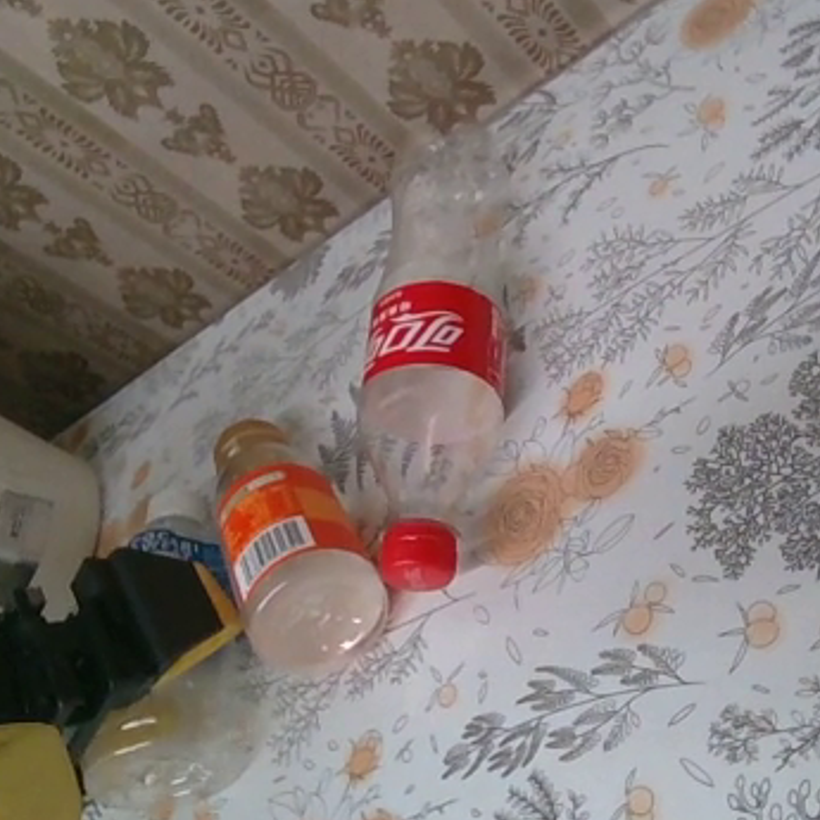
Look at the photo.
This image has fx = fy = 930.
**Could you work out how far sideways the hand must move to line up with the red cap?**
About 0.04 meters left, I think.

**what sideways move puts the gripper in line with the red-labelled bottle?**
0.04 meters left, more or less.

**Identify whether the orange label is left or right of the gripper in the image.**
Left, that's it.

**Would moving the gripper 0.46 meters in its pointing direction leave it still before the red-labelled bottle? Write 1 for yes and 0 for no.**
0

